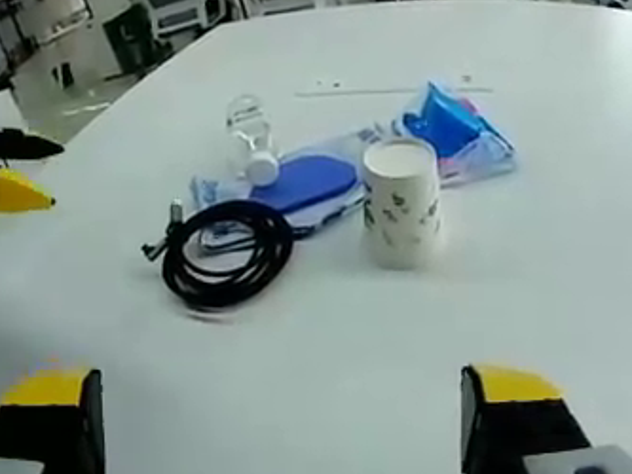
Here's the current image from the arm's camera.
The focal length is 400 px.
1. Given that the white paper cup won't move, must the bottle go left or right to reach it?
right
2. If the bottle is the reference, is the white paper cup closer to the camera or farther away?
closer
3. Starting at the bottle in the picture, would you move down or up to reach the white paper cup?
down
